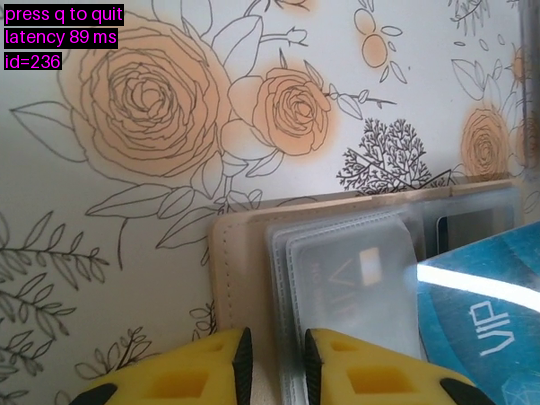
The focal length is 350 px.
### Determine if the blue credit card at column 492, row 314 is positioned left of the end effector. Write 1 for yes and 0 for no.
0

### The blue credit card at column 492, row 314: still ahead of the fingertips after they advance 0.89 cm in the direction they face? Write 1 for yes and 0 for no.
1

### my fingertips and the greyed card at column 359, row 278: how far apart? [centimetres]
3.1 cm

